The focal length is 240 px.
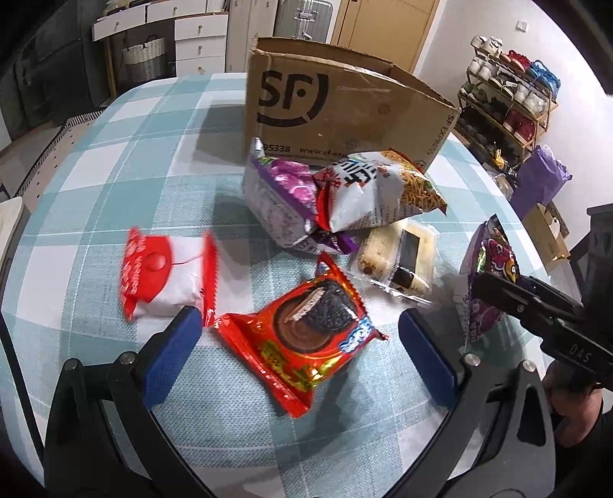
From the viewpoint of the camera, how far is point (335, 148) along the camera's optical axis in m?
0.226

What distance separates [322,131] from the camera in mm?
207

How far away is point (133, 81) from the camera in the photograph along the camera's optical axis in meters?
1.196

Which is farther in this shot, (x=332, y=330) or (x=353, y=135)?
(x=353, y=135)

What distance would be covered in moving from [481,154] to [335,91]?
183.7cm

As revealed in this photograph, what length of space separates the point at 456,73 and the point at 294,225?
9.090ft

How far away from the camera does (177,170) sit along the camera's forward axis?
219mm

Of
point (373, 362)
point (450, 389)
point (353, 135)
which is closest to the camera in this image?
point (450, 389)

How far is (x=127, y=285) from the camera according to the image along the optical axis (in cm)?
11.6

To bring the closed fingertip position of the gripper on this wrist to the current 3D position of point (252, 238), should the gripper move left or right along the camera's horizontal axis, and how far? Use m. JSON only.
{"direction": "left", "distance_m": 0.039}

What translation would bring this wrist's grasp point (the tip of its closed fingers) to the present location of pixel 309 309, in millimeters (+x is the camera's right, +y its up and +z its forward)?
(5, -4, 0)

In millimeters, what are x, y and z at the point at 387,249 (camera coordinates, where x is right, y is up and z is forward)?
(70, -7, 183)

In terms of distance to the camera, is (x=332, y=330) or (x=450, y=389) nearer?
(x=450, y=389)

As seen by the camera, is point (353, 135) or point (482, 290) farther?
point (353, 135)

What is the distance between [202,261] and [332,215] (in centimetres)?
9.0

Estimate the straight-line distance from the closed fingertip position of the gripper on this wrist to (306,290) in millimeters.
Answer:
10

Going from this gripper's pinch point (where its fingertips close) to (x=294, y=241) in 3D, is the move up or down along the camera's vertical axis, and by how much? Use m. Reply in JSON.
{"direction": "up", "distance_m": 0.034}

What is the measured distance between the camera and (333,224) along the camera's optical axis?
15.5 centimetres

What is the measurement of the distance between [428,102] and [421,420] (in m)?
0.277

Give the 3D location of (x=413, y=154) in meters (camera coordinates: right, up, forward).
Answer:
(0.129, 0.099, 0.236)

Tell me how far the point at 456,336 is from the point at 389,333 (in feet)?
0.242

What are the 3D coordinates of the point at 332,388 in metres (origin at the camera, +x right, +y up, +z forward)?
(0.021, -0.097, 0.132)

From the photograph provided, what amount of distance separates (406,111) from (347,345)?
209 millimetres

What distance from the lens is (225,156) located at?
24.1 centimetres

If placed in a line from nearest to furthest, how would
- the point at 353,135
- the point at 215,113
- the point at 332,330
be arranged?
the point at 332,330 → the point at 353,135 → the point at 215,113

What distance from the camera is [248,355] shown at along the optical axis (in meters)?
0.124

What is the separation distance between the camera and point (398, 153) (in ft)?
0.652
